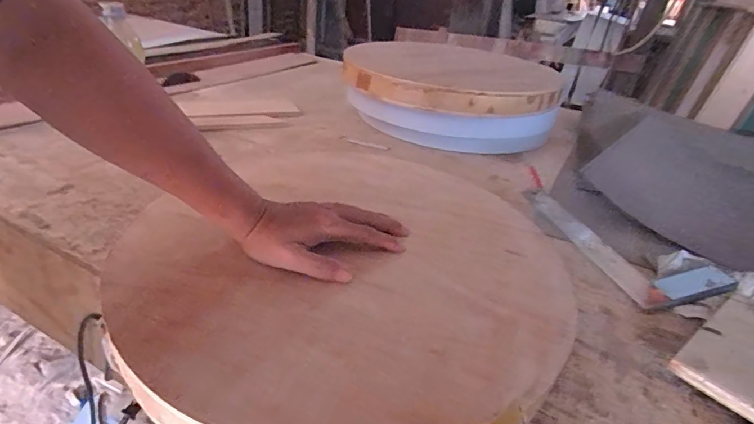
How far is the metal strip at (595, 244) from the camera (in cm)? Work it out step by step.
Opposite edges: (530, 192), (653, 305)
True span ~ 24.6 cm
Span in the image = sqrt((653 - 530)**2 + (305 - 192)**2) = 167 px
Focal length ~ 420 px
Depth = focal length * true span / span in the image = 420 * 24.6 / 167 = 61.9 cm
